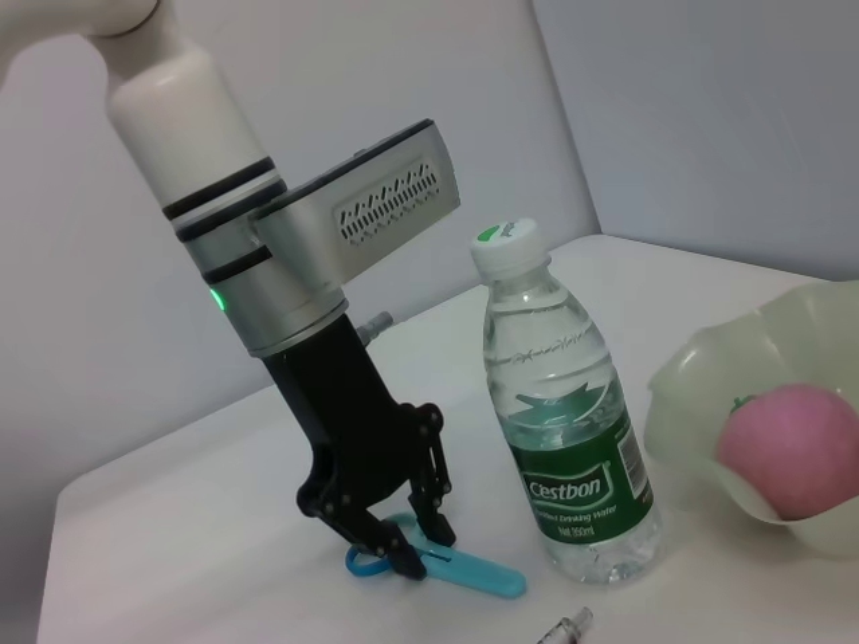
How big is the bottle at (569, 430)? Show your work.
Actual size ≈ 17.8 cm
Opposite edges: (500, 224), (619, 580)
Apparent size = √((619 − 500)² + (580 − 224)²) = 375 px
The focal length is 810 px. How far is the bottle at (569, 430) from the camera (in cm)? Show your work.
Depth = focal length × actual size ÷ apparent size = 810 × 17.8 ÷ 375 = 38.4 cm
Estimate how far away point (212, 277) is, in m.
0.365
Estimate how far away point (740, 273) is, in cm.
66.8
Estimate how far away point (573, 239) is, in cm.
90.3
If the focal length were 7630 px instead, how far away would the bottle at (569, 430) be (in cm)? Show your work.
Depth = focal length × actual size ÷ apparent size = 7630 × 17.8 ÷ 375 = 362.2 cm
